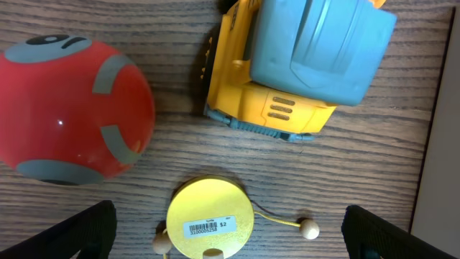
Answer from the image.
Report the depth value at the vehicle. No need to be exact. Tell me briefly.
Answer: 0.06 meters from the camera.
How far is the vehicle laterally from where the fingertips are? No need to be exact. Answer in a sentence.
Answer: It comes to 0.02 meters right.
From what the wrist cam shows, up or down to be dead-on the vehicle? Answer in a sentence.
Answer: Move up in the image.
